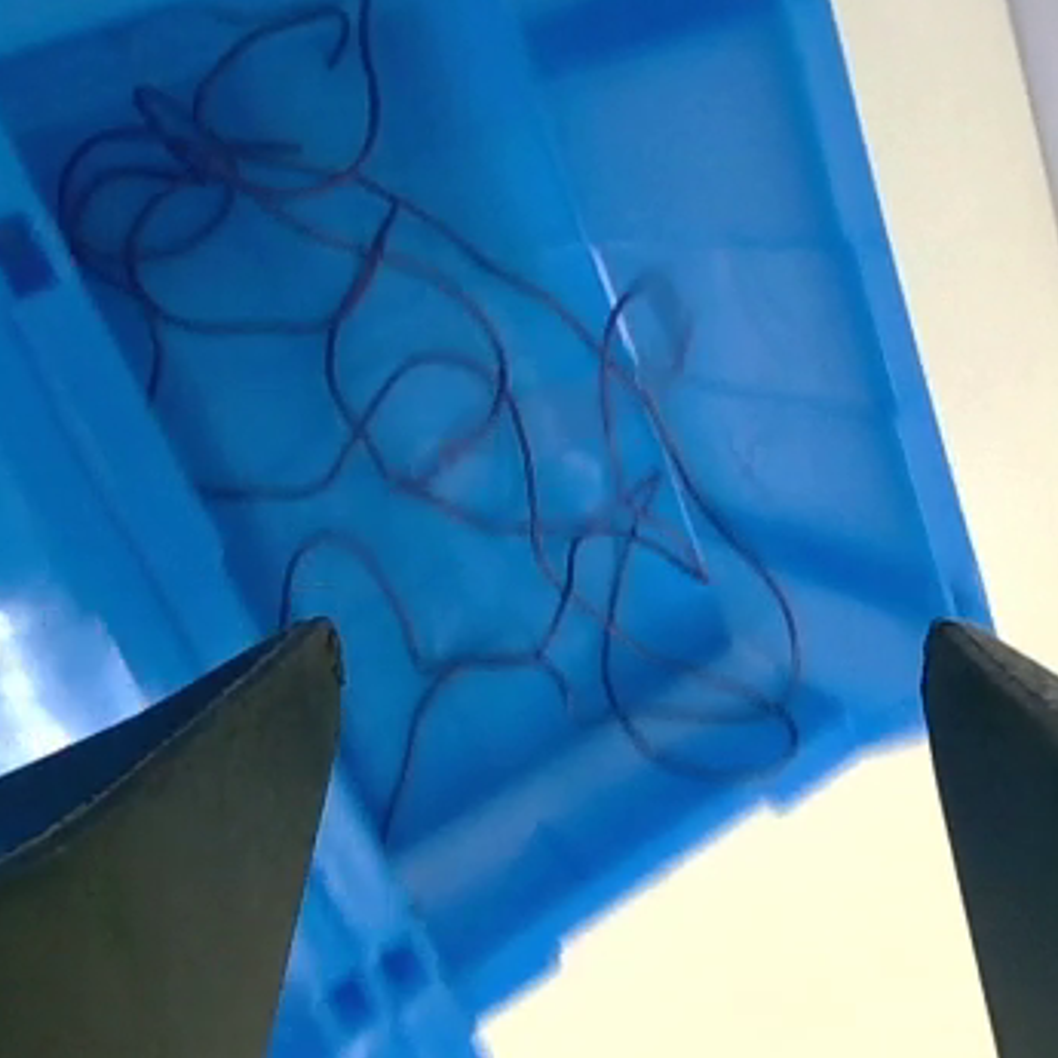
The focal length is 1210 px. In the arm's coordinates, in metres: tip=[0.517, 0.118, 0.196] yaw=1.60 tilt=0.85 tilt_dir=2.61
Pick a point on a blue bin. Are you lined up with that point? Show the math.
Blue bin: at (366, 240)
Where the gripper would land if lowered vertically: (255, 456)
Gap right in the image ~ 0.030 m
Gap up in the image ~ 0.052 m
Image right, in the arm's axes = (cos(yaw), sin(yaw)) = (cos(1.60), sin(1.60)) = (-0.029, 1.000)
Image up, in the arm's axes = (-sin(yaw), cos(yaw)) = (-1.000, -0.029)
Move = gap right * image right + gap up * image up = 0.030 * (-0.029, 1.000) + 0.052 * (-1.000, -0.029) = (-0.053, 0.028) m
Goal = tip + move = (0.517, 0.118) + (-0.053, 0.028) = (0.464, 0.146) m
Length of the move = sqrt((-0.053)**2 + 0.028**2) = 0.060 m
Lined up (within 0.02 m)? 0.060 >= 0.02, so no
